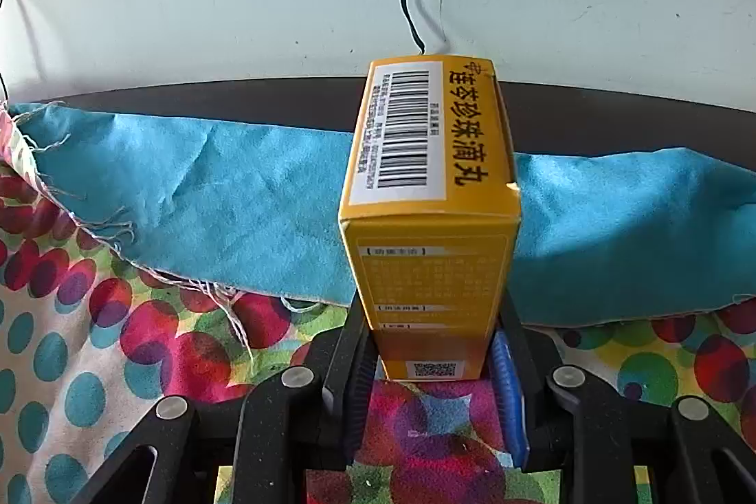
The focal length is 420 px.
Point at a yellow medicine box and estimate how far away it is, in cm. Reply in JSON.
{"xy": [429, 203], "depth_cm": 6.7}
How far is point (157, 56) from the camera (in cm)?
24.7
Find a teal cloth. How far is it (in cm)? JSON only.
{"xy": [225, 203], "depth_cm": 17.3}
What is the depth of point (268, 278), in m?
0.146
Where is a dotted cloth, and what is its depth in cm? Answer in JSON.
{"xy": [89, 361], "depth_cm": 11.7}
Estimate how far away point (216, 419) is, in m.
0.068
